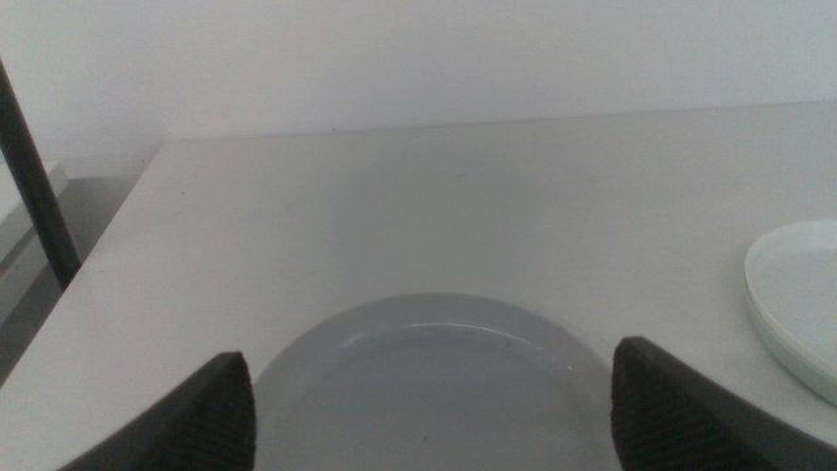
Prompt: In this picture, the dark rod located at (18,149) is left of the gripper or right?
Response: left

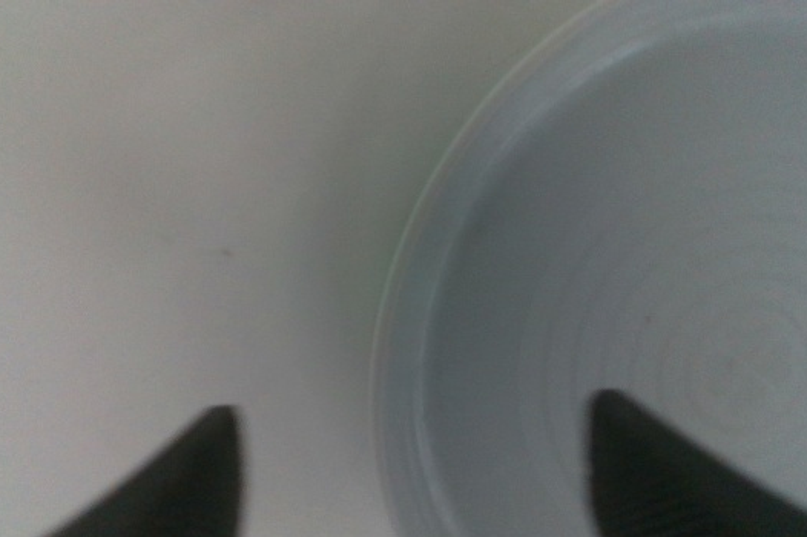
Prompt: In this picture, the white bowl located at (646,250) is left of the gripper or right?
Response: right

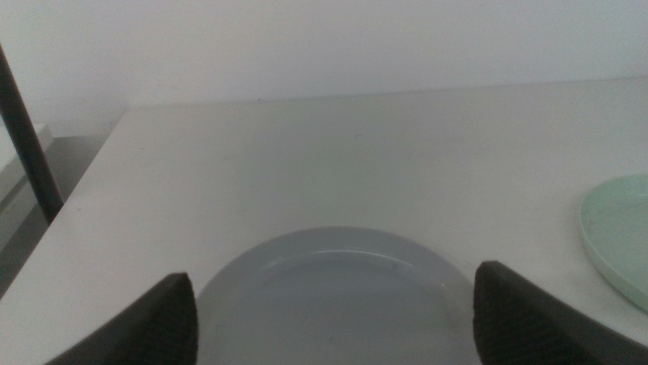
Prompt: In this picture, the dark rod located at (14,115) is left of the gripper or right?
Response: left

